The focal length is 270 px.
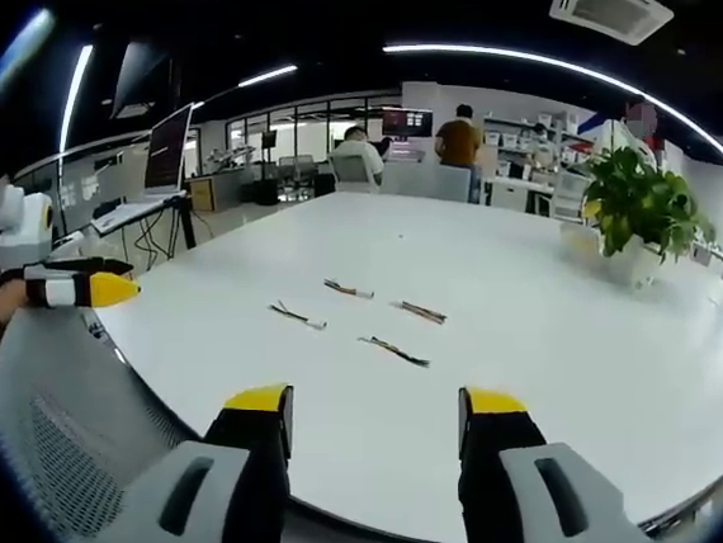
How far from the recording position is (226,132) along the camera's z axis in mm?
5461

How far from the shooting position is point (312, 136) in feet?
19.307

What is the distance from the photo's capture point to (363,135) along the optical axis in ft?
7.633

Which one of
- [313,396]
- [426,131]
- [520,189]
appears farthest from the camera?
[426,131]

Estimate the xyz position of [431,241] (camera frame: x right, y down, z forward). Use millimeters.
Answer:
(171, -73, 634)

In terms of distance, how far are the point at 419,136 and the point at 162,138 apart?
10.196ft

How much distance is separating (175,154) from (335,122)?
6.171 metres

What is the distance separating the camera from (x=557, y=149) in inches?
151.52

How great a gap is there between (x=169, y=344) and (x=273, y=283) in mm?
208

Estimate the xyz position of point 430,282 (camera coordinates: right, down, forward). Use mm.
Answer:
(117, 18, 443)

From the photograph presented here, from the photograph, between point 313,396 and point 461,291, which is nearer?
point 313,396

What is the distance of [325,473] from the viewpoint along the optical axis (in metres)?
0.165

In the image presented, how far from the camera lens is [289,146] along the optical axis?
591.3cm

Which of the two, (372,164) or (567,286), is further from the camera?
(372,164)

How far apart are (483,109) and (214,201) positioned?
18.233 feet

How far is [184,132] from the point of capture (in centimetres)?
52.0

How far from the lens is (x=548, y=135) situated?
12.610 feet

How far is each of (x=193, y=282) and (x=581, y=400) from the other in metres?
0.632

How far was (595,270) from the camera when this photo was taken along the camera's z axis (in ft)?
1.567

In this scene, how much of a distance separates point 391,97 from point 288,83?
236.6 cm

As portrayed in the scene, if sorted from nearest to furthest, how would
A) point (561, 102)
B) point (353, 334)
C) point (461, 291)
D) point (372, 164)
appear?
1. point (353, 334)
2. point (461, 291)
3. point (372, 164)
4. point (561, 102)

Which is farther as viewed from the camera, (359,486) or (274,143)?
(274,143)

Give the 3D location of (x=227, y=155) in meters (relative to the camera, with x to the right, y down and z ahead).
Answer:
(-2.846, -2.447, 4.799)
